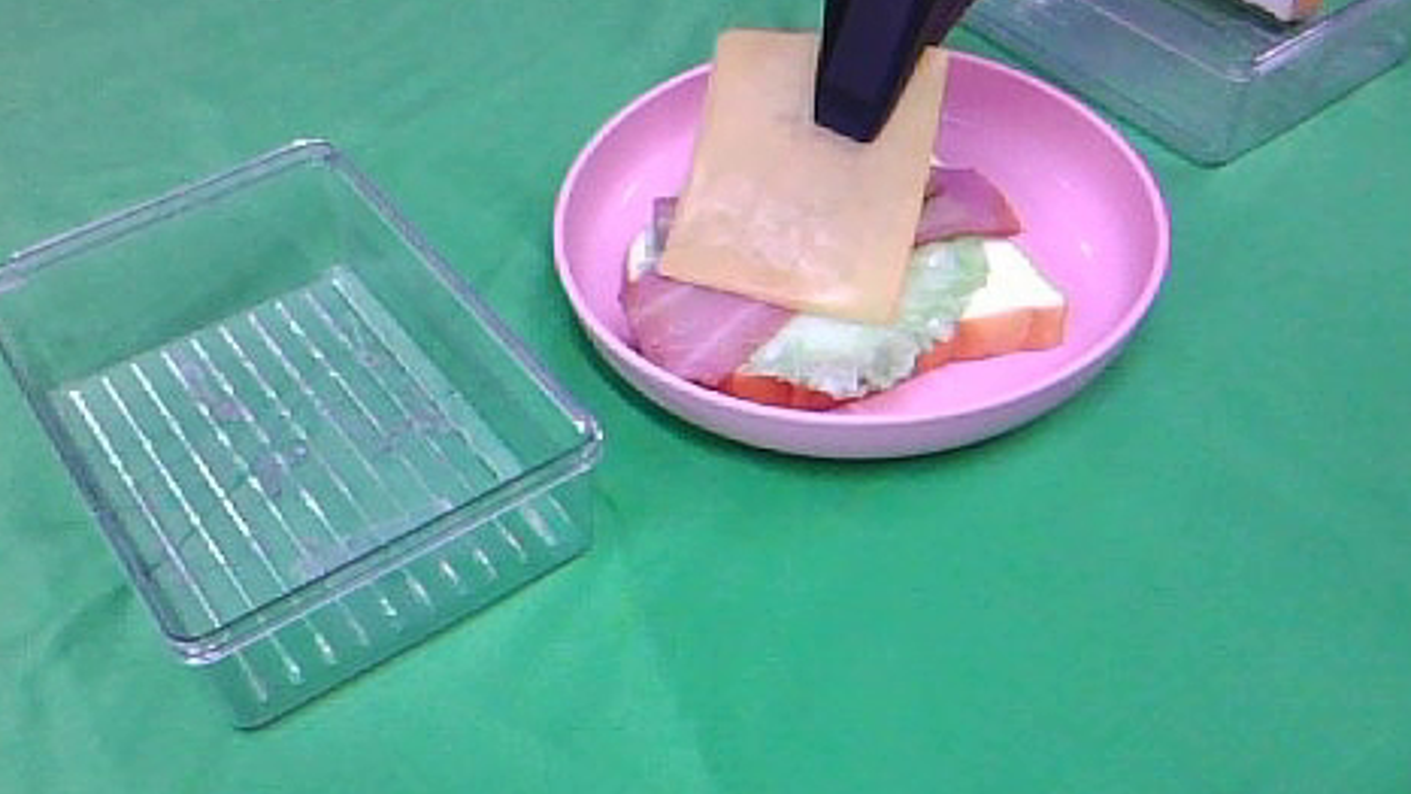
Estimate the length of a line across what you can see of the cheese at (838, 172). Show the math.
Physical size: about 7.6 cm
Edges: (702, 137), (921, 194)
Size in the image = sqrt((921 - 702)^2 + (194 - 137)^2) = 226 px
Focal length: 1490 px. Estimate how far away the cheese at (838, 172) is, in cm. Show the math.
Distance = focal length * physical size / size in the image = 1490 * 7.6 / 226 = 50.1 cm
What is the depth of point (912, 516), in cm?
47.0
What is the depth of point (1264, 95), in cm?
56.1
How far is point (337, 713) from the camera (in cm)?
43.1
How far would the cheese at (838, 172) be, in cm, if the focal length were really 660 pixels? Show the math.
Distance = focal length * physical size / size in the image = 660 * 7.6 / 226 = 22.2 cm
